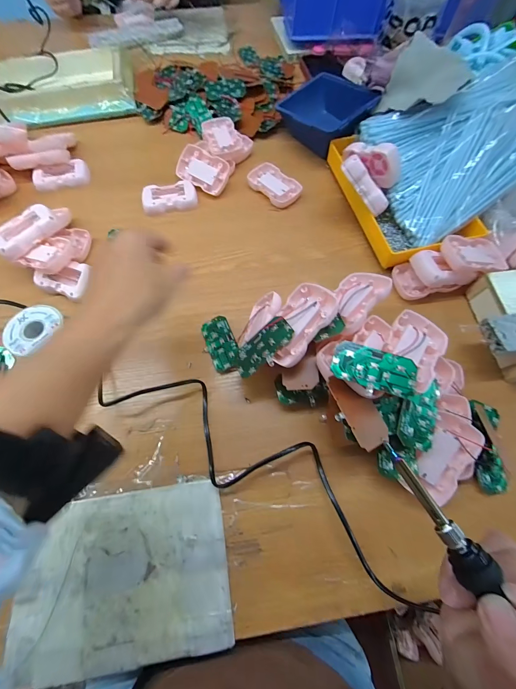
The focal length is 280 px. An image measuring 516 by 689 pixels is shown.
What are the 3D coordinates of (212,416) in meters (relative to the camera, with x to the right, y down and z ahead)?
(-0.054, 0.085, 0.332)

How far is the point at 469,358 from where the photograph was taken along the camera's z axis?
39.4cm

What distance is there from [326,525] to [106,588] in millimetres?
224

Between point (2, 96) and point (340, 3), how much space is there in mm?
650

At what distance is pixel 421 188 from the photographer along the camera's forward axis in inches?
15.88

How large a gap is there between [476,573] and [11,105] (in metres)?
0.876

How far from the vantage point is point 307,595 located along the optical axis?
28.0cm

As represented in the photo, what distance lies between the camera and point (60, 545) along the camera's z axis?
27.6cm

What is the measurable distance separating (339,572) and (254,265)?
38.4cm

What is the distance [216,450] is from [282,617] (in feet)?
0.550

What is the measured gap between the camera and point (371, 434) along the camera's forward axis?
0.877 feet

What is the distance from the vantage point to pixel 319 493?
0.308m

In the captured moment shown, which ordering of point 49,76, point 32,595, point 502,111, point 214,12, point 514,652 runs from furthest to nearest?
point 214,12 > point 49,76 > point 502,111 > point 32,595 > point 514,652

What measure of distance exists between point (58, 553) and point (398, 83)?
0.776 metres

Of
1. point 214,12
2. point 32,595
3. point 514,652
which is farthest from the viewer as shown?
point 214,12

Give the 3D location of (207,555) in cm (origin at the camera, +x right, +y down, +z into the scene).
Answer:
(-5.1, 20.8, 27.7)

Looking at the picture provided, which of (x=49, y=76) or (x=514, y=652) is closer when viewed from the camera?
(x=514, y=652)

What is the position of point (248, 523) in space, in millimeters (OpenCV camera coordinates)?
(-11, 188, 295)

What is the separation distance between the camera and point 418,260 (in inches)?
15.01

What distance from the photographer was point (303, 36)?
1.906ft

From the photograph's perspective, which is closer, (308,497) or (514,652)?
(514,652)

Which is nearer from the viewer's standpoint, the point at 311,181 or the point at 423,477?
the point at 423,477

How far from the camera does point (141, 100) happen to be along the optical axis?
540 mm
